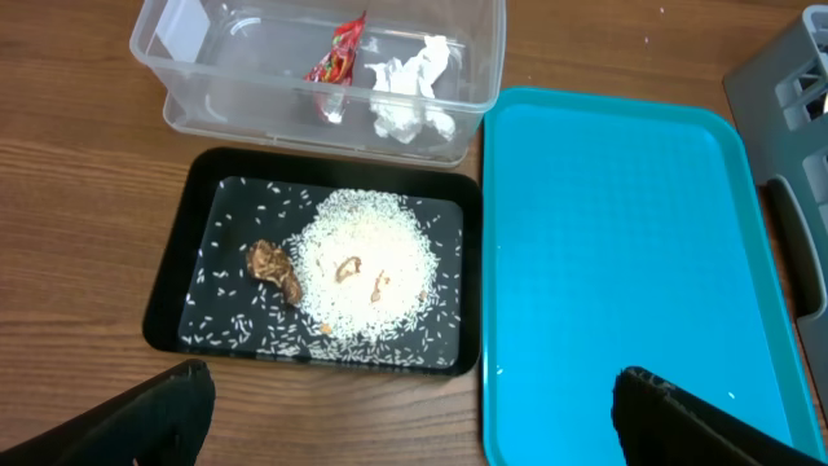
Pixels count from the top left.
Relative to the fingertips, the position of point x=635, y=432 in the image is lower.
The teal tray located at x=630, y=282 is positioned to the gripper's right.
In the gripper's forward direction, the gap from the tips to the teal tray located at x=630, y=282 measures 0.283 m.
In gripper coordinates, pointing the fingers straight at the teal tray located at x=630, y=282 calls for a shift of 0.214 m right and 0.155 m down.
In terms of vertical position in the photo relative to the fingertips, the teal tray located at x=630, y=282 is further up.
